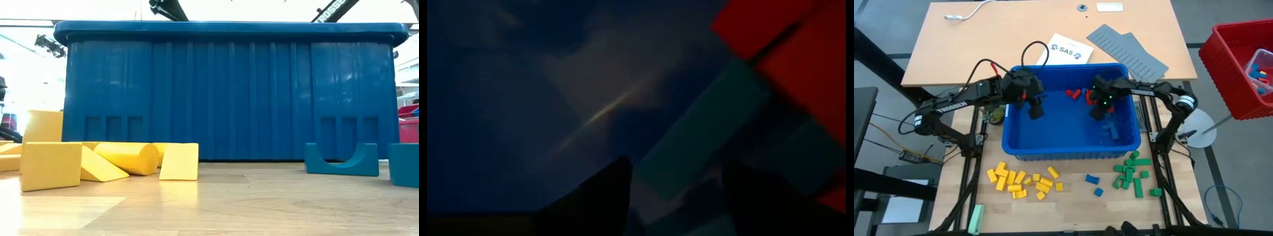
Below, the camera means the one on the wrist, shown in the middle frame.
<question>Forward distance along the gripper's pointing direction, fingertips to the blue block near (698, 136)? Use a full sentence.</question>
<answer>The along-axis distance from the fingertips to the blue block near (698, 136) works out to 1.6 centimeters.</answer>
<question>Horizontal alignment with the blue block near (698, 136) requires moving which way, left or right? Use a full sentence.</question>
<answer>Relative to my fingers, the blue block near (698, 136) is on my right.</answer>
